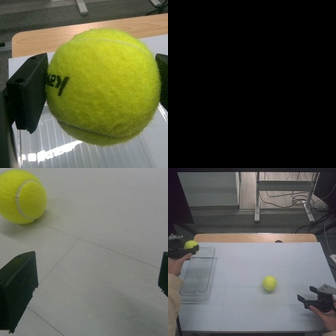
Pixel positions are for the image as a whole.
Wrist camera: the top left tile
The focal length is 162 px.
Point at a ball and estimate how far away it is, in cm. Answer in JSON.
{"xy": [102, 86], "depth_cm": 7.9}
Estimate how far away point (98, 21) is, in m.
1.521
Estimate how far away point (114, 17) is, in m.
1.570
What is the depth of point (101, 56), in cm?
8.1
